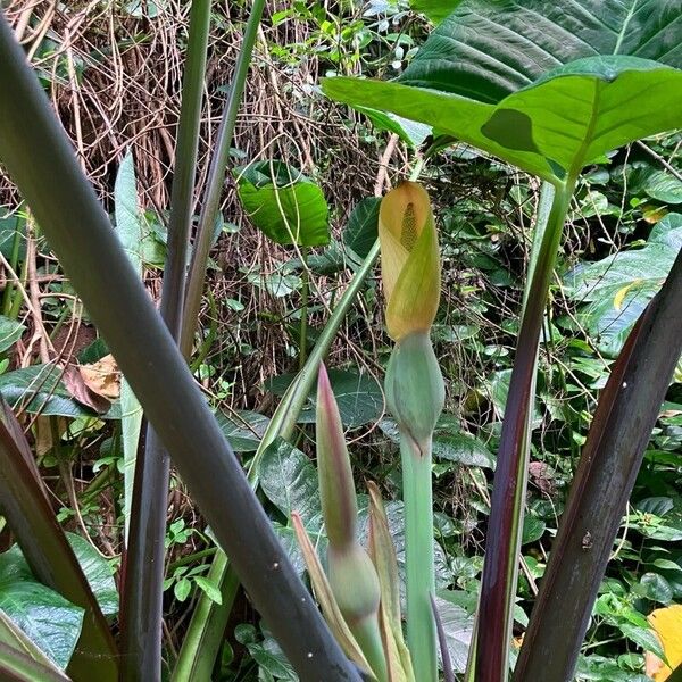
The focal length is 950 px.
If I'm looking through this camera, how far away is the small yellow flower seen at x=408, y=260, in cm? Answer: Depth: 59.6 centimeters.
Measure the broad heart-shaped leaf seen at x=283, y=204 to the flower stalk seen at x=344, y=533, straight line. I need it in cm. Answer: About 56.3 centimeters.
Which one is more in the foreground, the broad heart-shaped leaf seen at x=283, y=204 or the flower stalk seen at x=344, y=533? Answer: The flower stalk is closer to the camera.
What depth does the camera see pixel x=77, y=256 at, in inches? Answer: I'd say 17.0 inches.
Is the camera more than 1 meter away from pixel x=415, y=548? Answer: no
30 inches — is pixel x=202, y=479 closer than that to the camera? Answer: yes
